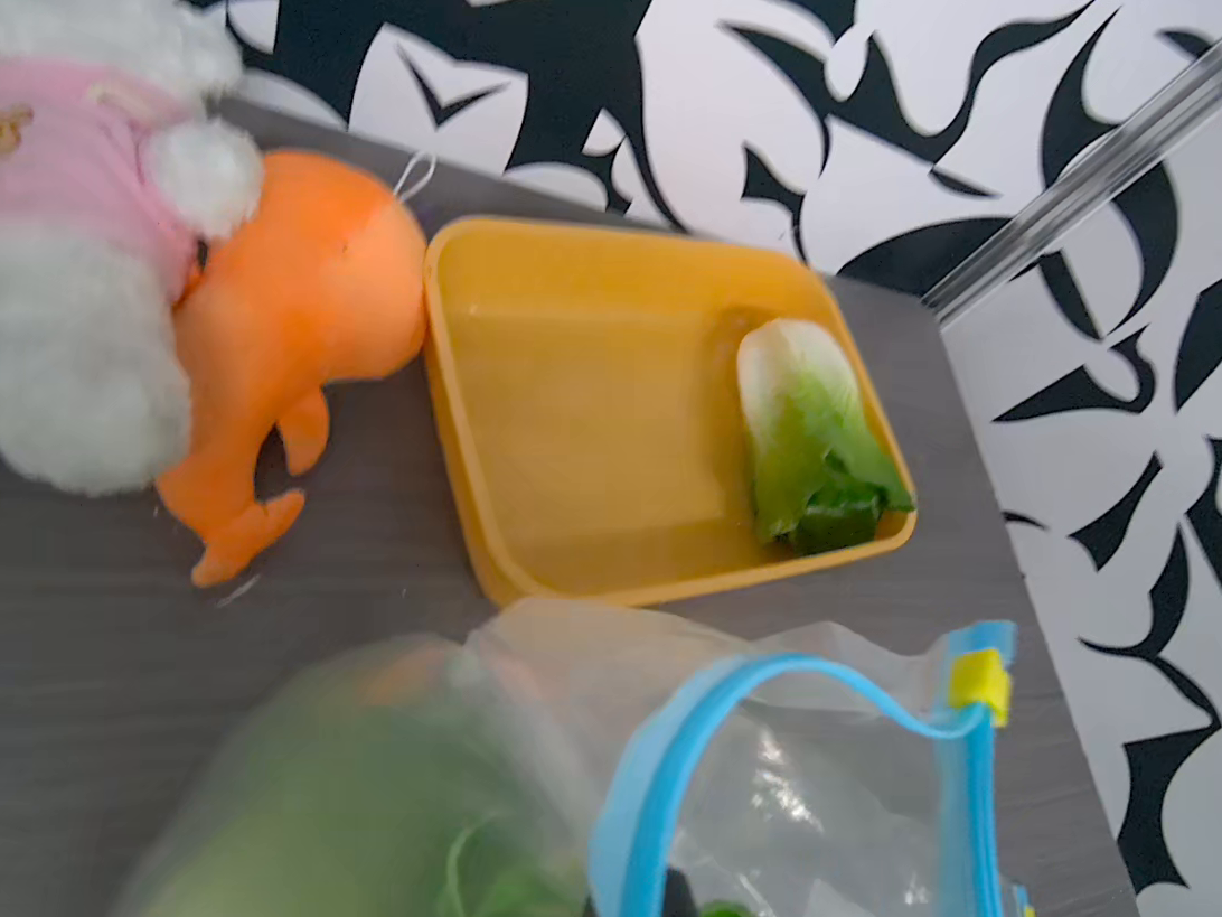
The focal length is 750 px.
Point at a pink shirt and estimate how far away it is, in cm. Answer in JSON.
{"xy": [27, 146], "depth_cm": 32.5}
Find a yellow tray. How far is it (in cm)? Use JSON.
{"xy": [586, 328], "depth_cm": 56.5}
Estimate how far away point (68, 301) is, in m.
0.300
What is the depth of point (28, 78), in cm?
34.2
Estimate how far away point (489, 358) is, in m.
0.511
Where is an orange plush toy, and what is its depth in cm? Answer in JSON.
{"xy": [303, 309], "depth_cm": 37.8}
